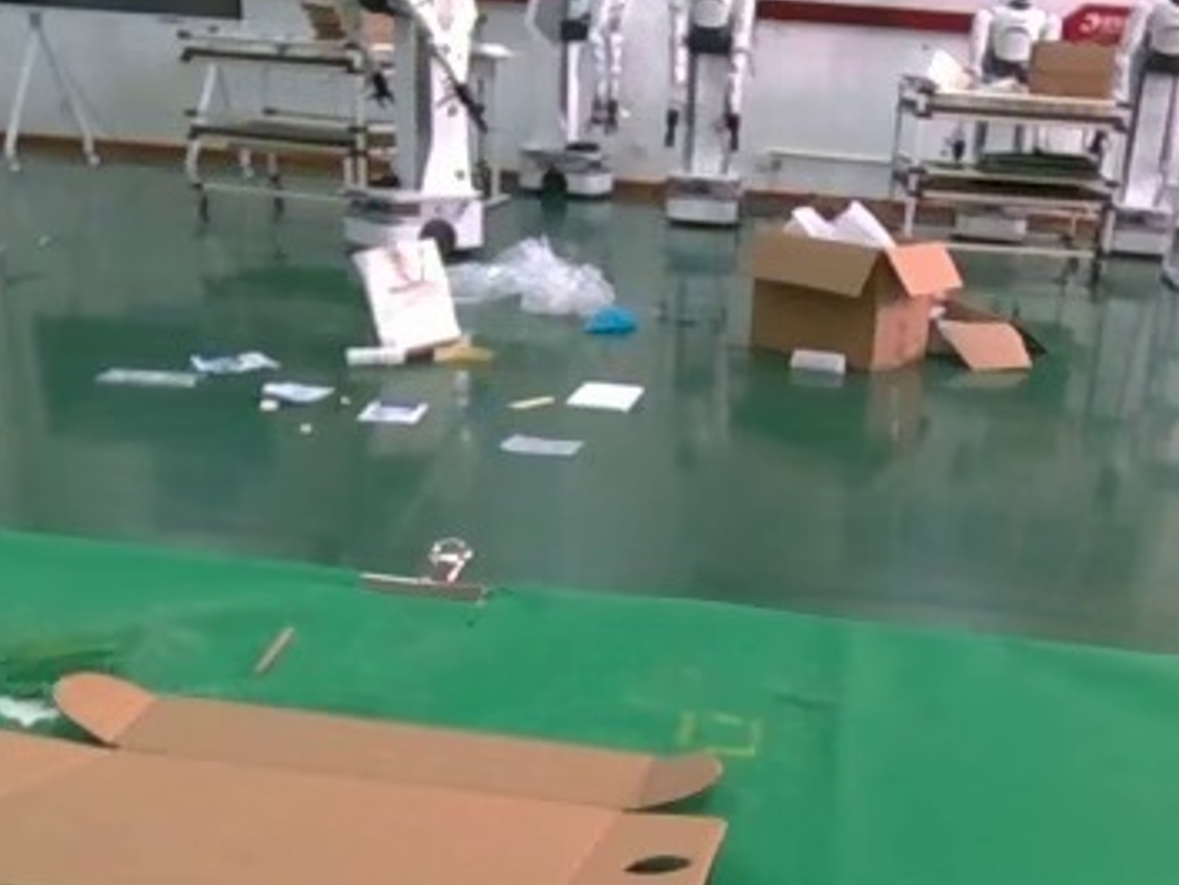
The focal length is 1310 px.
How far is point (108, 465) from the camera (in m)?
2.99
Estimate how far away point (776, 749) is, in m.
0.62
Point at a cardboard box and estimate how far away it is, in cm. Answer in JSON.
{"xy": [1063, 68], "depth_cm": 522.9}
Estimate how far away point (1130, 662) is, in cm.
71.8
